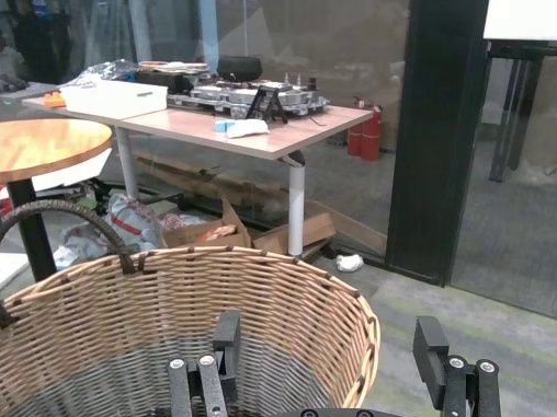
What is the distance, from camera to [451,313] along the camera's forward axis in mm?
1696

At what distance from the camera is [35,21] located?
290.3cm

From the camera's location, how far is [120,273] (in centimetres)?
46.3

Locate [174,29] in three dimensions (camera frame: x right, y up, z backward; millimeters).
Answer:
(-528, 919, -2240)

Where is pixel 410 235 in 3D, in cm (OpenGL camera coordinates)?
(57.8, -12.0, -186.5)

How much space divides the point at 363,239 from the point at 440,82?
79.8 cm

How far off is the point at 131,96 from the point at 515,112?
1.41 meters

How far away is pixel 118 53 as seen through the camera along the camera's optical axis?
8.343 ft

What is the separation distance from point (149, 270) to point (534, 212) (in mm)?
1547

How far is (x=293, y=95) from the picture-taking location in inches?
63.05

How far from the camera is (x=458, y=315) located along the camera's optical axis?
1681 mm

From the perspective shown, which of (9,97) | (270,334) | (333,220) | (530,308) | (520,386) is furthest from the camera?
(9,97)

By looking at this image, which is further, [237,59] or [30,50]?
[30,50]

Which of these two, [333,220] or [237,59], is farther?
[333,220]

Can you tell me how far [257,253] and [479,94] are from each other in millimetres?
1341

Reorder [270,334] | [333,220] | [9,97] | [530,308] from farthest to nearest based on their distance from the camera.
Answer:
[9,97] > [333,220] > [530,308] > [270,334]

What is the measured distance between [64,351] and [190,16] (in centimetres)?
204.4

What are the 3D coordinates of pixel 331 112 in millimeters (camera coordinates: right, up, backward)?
(212, 382, -1710)

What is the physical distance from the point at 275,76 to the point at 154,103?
0.58m

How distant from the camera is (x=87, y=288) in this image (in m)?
0.45

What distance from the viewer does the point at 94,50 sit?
2.66 m

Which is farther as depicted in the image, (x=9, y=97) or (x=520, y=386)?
(x=9, y=97)

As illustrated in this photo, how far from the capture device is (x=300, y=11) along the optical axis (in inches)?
71.10
